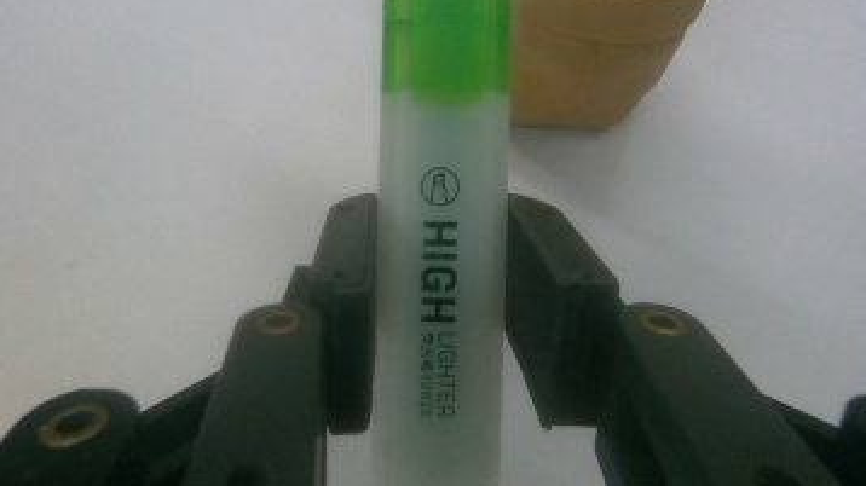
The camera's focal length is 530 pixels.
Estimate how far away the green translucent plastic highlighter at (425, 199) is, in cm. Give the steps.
True span ≈ 2.0 cm
Edge pixels: (381, 199), (504, 201)
Apparent span = √((504 - 381)² + (201 - 199)²) = 123 px
Distance = focal length · true span / apparent span = 530 · 2.0 / 123 = 8.6 cm
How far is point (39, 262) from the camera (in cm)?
20.0
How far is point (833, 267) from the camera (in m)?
0.19
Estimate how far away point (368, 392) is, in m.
0.07
